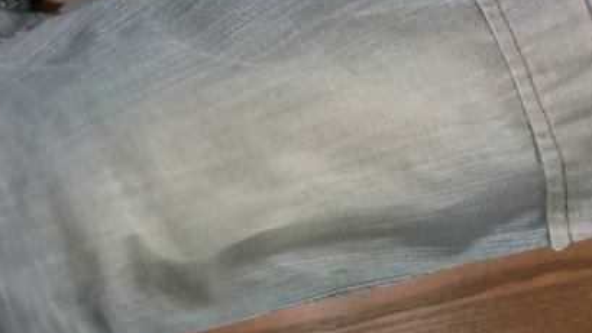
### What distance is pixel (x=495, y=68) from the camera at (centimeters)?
Approximately 19.7 cm

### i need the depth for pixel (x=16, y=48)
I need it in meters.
Approximately 0.302 m

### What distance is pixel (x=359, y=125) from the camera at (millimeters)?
Approximately 227 mm

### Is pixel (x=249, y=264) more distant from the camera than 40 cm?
Nope

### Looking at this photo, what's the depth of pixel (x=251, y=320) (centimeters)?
Approximately 28.6 cm

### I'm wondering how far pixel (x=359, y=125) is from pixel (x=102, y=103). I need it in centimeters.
Approximately 16.0 cm

